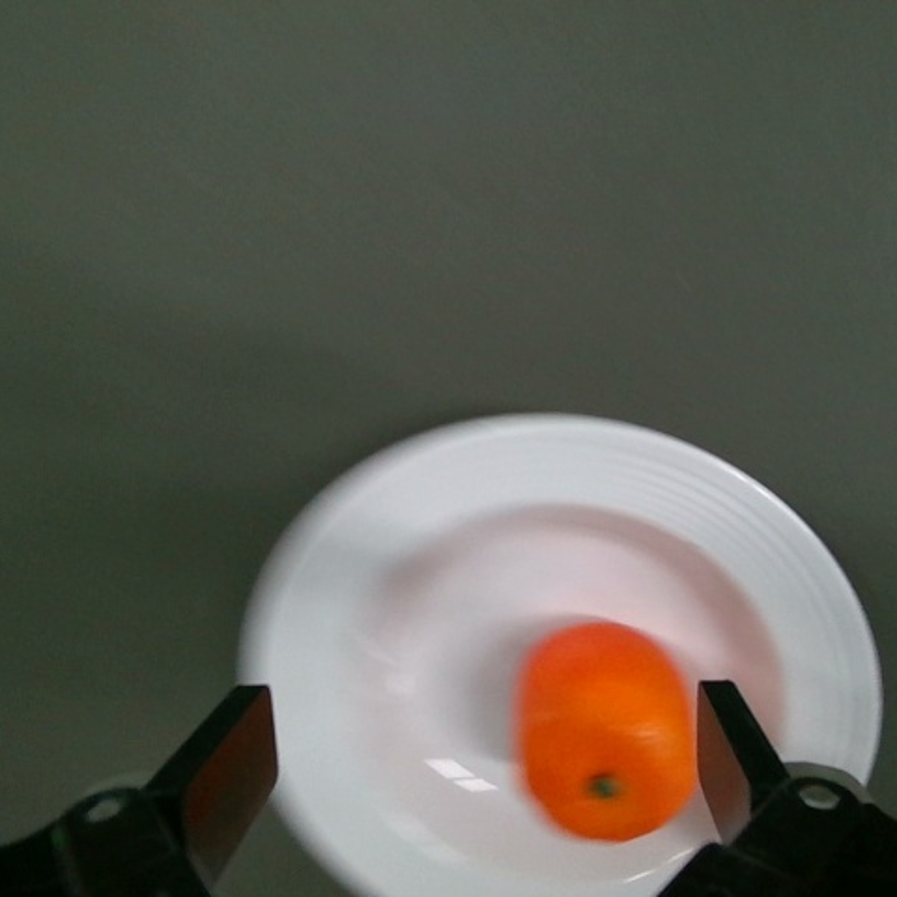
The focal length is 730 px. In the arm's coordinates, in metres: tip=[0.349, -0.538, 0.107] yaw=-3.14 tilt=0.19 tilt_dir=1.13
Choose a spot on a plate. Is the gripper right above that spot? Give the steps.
Plate: pixel (484, 533)
Spot straight below the gripper: (527, 561)
Error right in the picture ≈ -0.014 m
Error up in the picture ≈ 0.012 m
Picture right, in the arm's axes = (cos(yaw), sin(yaw)) = (cos(-3.14), sin(-3.14)) = (-1.000, -0.002)
Picture up, in the arm's axes = (-sin(yaw), cos(yaw)) = (0.002, -1.000)
Move = error right × picture right + error up × picture up = -0.014 × (-1.000, -0.002) + 0.012 × (0.002, -1.000) = (0.014, -0.012) m
Goal = tip + move = (0.349, -0.538) + (0.014, -0.012) = (0.363, -0.550) m
Length of the move = √(0.014² + (-0.012)²) = 0.018 m
Lined up (within 0.02 m)? 0.018 < 0.02, so yes
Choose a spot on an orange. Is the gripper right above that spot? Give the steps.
Orange: pixel (606, 720)
Spot straight below the gripper: (527, 561)
Error right in the picture ≈ 0.028 m
Error up in the picture ≈ -0.034 m
Picture right, in the arm's axes = (cos(yaw), sin(yaw)) = (cos(-3.14), sin(-3.14)) = (-1.000, -0.002)
Picture up, in the arm's axes = (-sin(yaw), cos(yaw)) = (0.002, -1.000)
Move = error right × picture right + error up × picture up = 0.028 × (-1.000, -0.002) + (-0.034) × (0.002, -1.000) = (-0.028, 0.034) m
Goal = tip + move = (0.349, -0.538) + (-0.028, 0.034) = (0.321, -0.504) m
Length of the move = √((-0.028)² + 0.034²) = 0.044 m
Lined up (within 0.02 m)? 0.044 ≥ 0.02, so no
